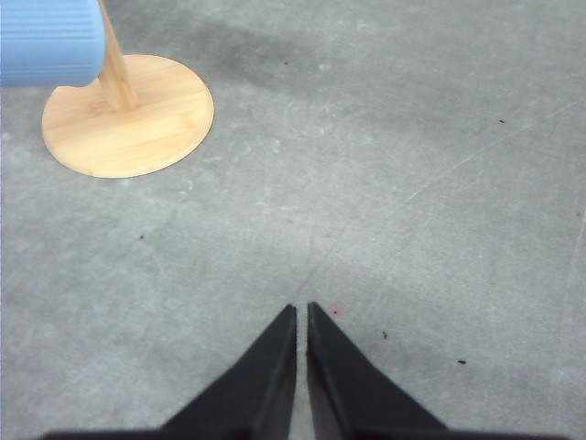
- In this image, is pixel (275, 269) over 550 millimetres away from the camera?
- Nope.
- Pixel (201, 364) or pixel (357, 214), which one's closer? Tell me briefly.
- That would be pixel (201, 364).
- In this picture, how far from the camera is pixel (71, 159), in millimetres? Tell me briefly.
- Roughly 345 millimetres.
